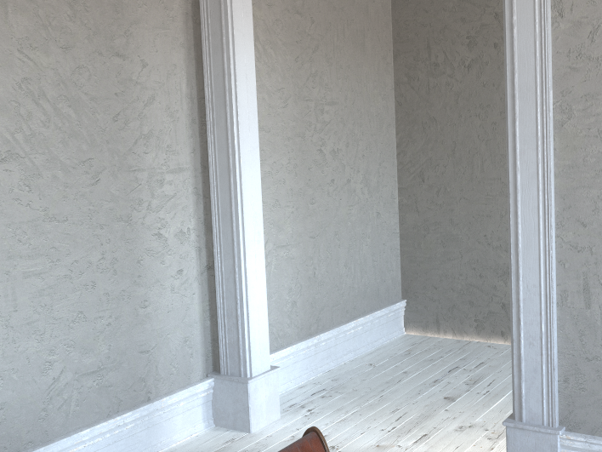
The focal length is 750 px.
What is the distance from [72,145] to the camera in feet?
11.9

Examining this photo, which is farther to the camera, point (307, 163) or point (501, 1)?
point (501, 1)

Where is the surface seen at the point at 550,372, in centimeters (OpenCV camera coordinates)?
(109, 64, 326)

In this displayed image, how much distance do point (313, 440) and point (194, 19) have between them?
2.75m

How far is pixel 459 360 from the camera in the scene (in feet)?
17.9

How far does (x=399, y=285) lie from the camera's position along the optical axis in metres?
6.33

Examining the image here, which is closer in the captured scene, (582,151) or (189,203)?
(582,151)

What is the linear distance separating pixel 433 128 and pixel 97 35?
3093 millimetres

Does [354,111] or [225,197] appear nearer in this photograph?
[225,197]

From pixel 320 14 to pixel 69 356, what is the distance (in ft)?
9.72

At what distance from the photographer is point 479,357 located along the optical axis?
18.1 feet

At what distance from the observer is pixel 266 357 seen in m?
4.40

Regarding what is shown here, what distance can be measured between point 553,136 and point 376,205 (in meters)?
2.87

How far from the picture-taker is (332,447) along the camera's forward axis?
400 cm

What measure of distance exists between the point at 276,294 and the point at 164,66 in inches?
65.3

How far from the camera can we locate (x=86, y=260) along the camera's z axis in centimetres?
370

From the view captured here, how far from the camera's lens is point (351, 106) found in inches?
223

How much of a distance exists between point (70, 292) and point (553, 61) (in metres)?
2.43

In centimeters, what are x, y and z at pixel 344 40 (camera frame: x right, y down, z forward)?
(33, -138, 556)

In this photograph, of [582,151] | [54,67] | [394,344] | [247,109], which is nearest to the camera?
[582,151]

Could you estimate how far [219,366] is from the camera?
4432 millimetres

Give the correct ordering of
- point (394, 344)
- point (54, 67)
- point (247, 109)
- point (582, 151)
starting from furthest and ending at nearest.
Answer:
point (394, 344) → point (247, 109) → point (54, 67) → point (582, 151)

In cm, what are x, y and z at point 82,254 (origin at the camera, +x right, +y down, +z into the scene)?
(-105, 13, 368)
